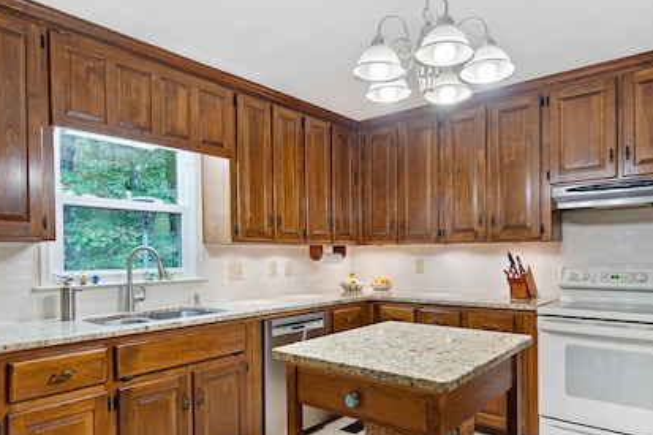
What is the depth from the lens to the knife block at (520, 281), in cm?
340.1
